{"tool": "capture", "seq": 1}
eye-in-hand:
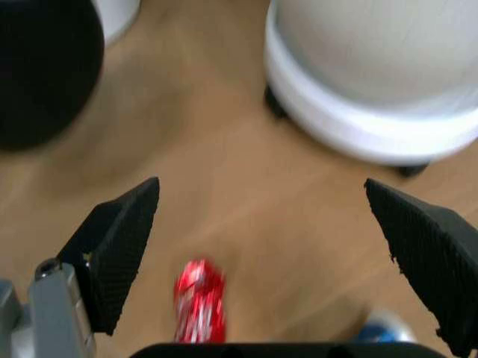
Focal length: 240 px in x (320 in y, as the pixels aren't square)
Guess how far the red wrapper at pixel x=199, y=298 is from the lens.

272 mm

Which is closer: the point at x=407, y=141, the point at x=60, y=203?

The point at x=407, y=141

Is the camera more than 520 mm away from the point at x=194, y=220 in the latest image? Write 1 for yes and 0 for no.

0

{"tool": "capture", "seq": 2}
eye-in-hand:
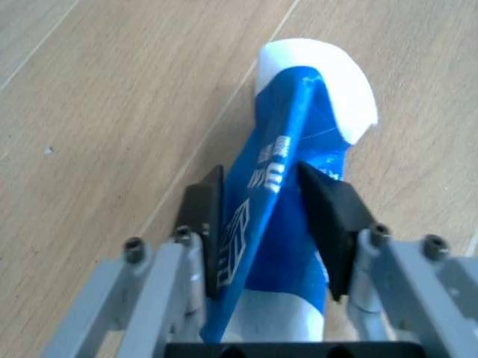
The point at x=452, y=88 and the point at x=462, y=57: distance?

23 mm

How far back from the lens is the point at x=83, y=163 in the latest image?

169 mm

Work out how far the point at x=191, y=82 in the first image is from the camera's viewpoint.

498 mm

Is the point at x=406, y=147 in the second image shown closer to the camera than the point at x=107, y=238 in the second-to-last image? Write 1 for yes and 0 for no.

0

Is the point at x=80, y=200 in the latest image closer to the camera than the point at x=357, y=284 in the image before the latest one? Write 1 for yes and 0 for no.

1

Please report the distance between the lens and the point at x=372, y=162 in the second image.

160 mm

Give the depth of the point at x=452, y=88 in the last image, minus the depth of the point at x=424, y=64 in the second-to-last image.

-97 mm

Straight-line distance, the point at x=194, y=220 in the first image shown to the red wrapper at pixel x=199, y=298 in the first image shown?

113 mm

